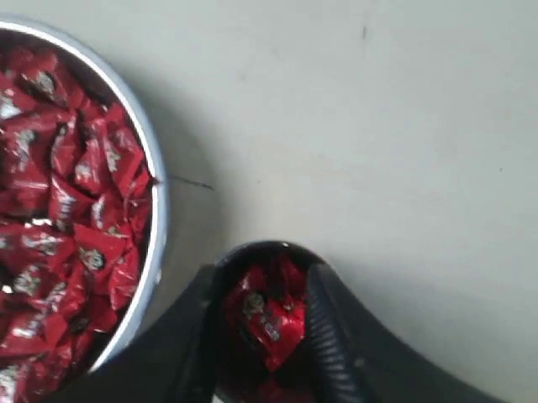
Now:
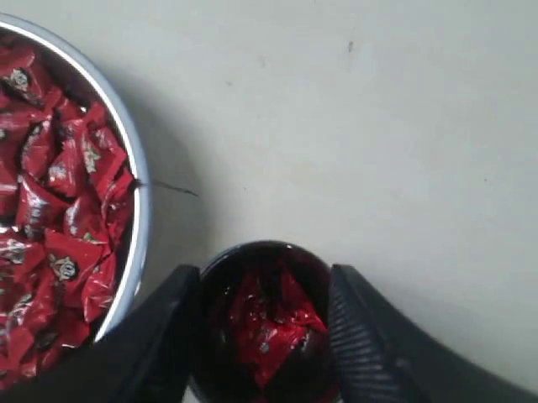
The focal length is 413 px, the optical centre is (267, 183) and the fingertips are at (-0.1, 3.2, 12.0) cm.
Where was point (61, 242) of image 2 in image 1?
[89, 235]
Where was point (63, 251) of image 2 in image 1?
[91, 244]
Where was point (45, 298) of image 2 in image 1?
[77, 287]
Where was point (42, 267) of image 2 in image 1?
[73, 258]
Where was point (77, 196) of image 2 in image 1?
[101, 193]
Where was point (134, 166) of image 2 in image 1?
[152, 165]
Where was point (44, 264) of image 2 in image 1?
[74, 256]
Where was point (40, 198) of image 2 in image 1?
[68, 195]
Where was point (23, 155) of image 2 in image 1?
[51, 155]
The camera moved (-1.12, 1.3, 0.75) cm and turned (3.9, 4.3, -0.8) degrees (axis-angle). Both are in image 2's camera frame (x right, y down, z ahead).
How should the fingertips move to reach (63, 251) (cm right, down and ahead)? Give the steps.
Match in image 1: (91, 244)
Lens distortion: small
With the camera's turn undone = (91, 244) rotated by (-3.9, -4.3, 0.8) degrees = (49, 273)
Shift in y = 273 - 251 = 22 px
Pixels from centre = 273 - 183 = 90 px
Depth = (focal length · move down - pixels from centre · move ahead) / shift = (413 · 1.3 - 90 · 0.75) / 22 = (536.9 - 67.5) / 22 = 469.4 / 22 = 21.3 cm
Right of the camera = (x - centre x) · depth / focal length = (63 - 267) · 21.3 / 413 = -10.5 cm
Down from the camera = (y - centre y) · depth / focal length = (251 - 183) · 21.3 / 413 = 3.5 cm
From the fingertips = (right, down, depth) - fingertips = (-10.5, 3.5, 21.3) - (-0.1, 3.2, 12.0) = (-10.4, 0.3, 9.3) cm
Between the fingers? no
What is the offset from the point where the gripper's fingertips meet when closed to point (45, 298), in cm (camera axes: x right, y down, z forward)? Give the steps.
Match in image 1: (77, 287)
Lens distortion: small
With the camera's turn undone = (77, 287) rotated by (-3.9, -4.3, 0.8) degrees = (32, 319)
Shift in y = 319 - 298 = 21 px
Pixels from centre = 319 - 183 = 136 px
Depth = (focal length · move down - pixels from centre · move ahead) / shift = (413 · 1.3 - 136 · 0.75) / 21 = (536.9 - 102) / 21 = 434.9 / 21 = 20.7 cm
Right of the camera = (x - centre x) · depth / focal length = (45 - 267) · 20.7 / 413 = -11.1 cm
Down from the camera = (y - centre y) · depth / focal length = (298 - 183) · 20.7 / 413 = 5.8 cm
From the fingertips = (right, down, depth) - fingertips = (-11.1, 5.8, 20.7) - (-0.1, 3.2, 12.0) = (-11.0, 2.6, 8.7) cm
Between the fingers? no
